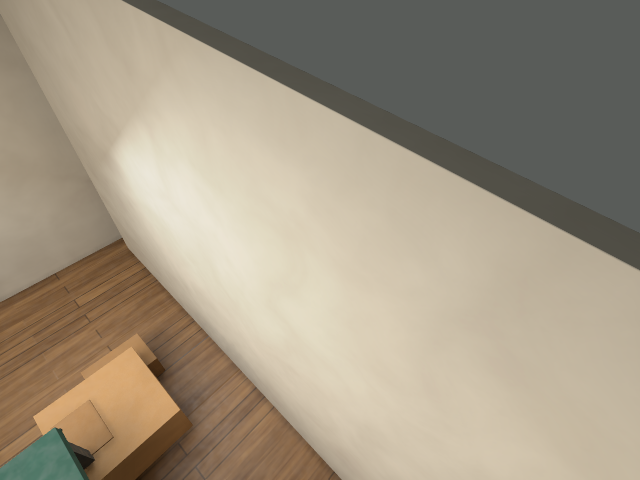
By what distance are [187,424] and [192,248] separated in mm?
1242

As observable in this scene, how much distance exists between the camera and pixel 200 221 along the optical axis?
4.191ft

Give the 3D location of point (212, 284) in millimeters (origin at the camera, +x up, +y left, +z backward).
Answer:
(-218, 528, -1661)

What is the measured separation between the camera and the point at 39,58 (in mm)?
1619

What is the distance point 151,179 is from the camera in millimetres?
1421

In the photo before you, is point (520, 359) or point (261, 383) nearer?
point (520, 359)

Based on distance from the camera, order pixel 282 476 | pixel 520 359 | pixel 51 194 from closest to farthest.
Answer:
pixel 520 359 < pixel 282 476 < pixel 51 194

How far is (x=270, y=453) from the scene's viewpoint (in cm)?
209.9

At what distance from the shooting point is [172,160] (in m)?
1.139

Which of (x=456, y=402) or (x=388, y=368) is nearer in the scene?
(x=456, y=402)

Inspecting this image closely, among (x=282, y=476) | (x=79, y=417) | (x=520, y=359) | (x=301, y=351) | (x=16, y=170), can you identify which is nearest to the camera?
(x=520, y=359)

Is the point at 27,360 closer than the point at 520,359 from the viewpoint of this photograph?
No

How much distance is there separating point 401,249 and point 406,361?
1.103ft

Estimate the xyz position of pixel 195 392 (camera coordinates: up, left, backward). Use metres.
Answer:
(-1.035, 0.845, -2.296)

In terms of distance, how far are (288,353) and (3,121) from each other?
2214 mm

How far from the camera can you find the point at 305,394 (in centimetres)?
157.0

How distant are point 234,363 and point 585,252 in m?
2.415

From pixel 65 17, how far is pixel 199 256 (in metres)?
0.961

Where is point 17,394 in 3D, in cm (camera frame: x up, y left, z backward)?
(-100.6, 196.9, -220.3)

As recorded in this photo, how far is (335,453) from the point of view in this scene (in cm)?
178.9

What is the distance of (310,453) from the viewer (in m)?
2.116

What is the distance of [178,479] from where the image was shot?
77.89 inches

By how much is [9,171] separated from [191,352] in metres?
1.680
